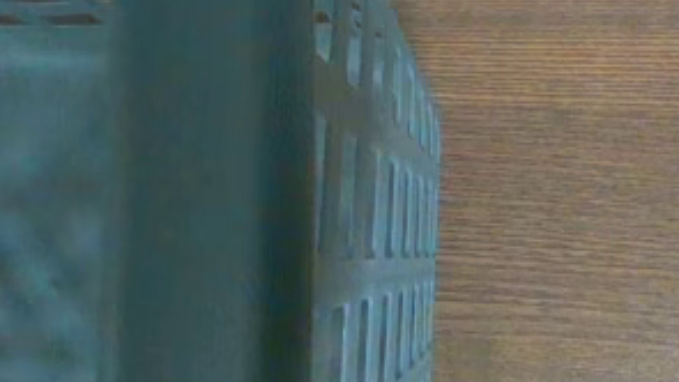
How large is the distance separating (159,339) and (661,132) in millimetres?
290

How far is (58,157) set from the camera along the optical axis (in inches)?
15.61

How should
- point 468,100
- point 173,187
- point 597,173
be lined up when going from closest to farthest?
point 173,187 → point 597,173 → point 468,100

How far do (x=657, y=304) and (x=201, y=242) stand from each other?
0.28 metres

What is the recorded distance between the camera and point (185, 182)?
71 mm

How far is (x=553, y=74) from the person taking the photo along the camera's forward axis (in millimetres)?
330

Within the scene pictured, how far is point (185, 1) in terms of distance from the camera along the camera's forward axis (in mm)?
72

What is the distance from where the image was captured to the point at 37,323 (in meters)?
0.40

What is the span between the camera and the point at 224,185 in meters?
0.07

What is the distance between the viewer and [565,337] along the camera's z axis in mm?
318

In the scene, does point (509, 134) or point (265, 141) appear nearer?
point (265, 141)

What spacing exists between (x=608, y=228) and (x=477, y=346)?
3.11 inches

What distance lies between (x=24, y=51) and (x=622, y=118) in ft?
0.93

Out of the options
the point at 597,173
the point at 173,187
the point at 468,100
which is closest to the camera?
the point at 173,187

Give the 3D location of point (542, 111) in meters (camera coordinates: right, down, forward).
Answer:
(0.092, -0.036, 0.330)

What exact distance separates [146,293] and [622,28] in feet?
0.98

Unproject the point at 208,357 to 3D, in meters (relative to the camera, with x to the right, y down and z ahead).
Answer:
(-0.011, 0.015, 0.070)

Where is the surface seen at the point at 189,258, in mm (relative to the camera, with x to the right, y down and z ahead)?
(-13, 6, 71)

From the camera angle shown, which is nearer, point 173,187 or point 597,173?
point 173,187

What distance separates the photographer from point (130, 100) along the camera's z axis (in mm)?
72

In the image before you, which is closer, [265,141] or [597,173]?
[265,141]

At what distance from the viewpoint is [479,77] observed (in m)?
0.34
